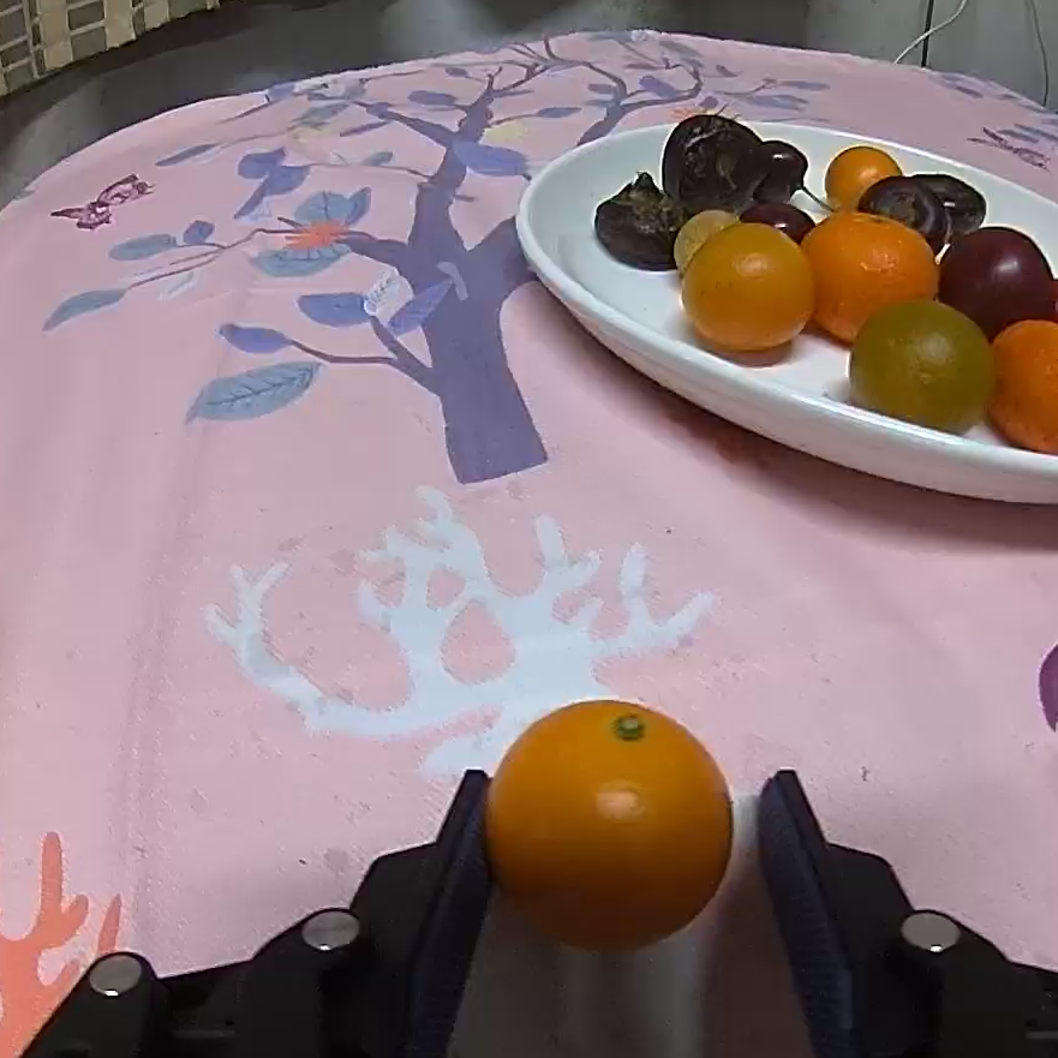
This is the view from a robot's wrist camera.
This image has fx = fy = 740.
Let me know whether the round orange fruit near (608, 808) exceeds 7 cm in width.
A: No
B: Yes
A
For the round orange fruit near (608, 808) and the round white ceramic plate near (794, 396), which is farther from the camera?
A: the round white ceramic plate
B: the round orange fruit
A
